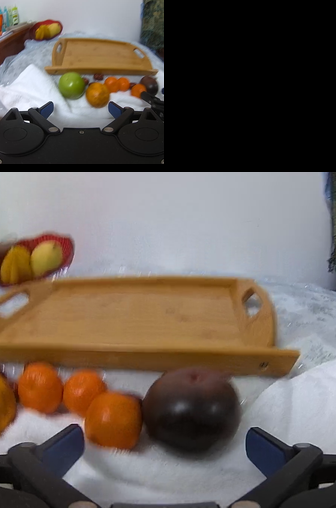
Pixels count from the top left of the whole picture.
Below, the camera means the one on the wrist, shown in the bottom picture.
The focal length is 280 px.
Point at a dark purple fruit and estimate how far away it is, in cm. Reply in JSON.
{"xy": [191, 409], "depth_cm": 15.8}
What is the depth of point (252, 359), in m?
0.23
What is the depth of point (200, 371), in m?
0.18
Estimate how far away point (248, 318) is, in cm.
29.8
